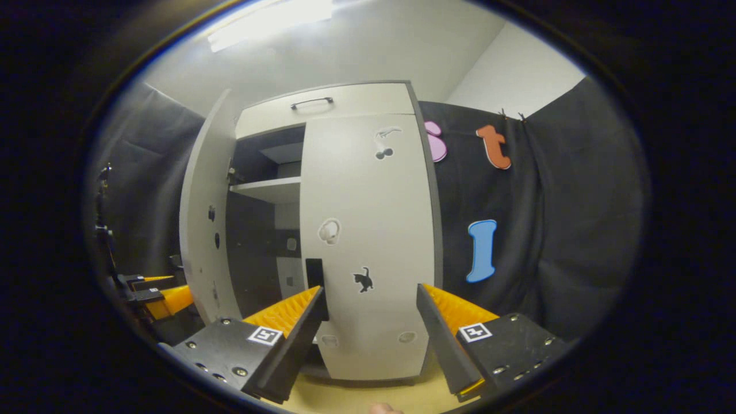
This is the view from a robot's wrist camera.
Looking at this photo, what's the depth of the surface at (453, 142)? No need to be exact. roughly 0.70 m
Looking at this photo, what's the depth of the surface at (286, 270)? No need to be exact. roughly 0.63 m
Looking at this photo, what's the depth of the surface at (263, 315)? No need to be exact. roughly 0.09 m
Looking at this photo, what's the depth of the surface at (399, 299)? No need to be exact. roughly 0.32 m
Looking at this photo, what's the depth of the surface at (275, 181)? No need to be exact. roughly 0.41 m
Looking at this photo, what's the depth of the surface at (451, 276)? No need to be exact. roughly 0.67 m
